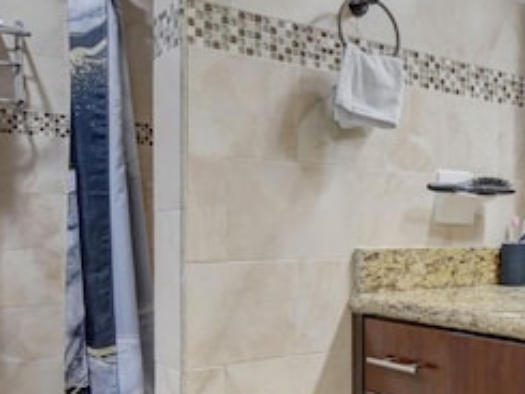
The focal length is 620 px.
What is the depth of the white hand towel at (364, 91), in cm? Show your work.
Edge pixels: (352, 42), (352, 127)
Physical span ≈ 17.9 cm
Span in the image = 127 - 42 = 85 px
Distance from the camera = focal length × physical span / span in the image = 620 × 17.9 / 85 = 130.6 cm
